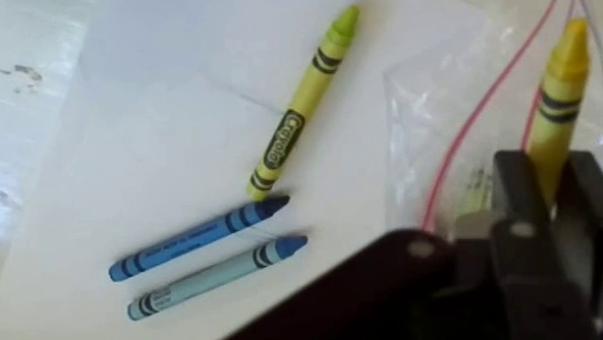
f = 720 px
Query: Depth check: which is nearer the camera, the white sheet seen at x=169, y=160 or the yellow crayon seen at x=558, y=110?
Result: The yellow crayon.
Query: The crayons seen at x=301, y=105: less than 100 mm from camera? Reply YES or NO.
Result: NO.
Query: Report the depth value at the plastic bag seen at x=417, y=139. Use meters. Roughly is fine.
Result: ~0.25 m.
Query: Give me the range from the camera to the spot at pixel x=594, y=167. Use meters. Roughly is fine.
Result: ~0.15 m.
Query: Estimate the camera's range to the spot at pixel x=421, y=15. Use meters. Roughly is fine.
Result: ~0.22 m.
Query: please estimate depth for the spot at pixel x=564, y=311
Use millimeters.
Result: ~94 mm.
